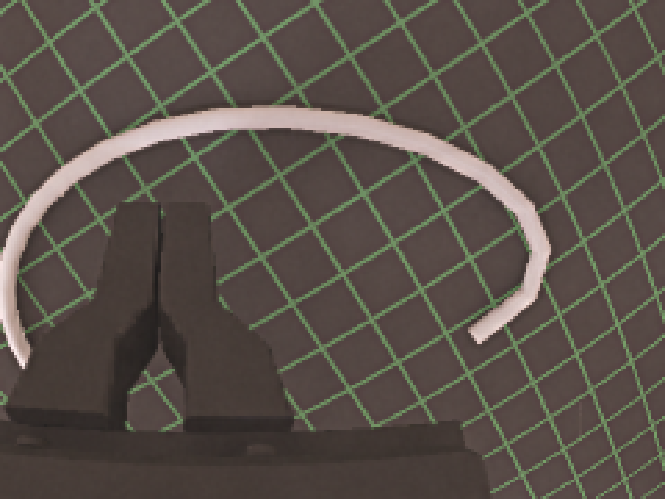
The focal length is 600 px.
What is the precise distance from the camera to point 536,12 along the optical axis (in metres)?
0.136

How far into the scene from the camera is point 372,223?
14.7 centimetres

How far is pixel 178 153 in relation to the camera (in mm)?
138

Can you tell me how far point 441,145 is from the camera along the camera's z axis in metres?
0.138

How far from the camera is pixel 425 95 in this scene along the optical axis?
0.139 metres

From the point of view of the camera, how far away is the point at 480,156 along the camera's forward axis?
0.474ft

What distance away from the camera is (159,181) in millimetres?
140
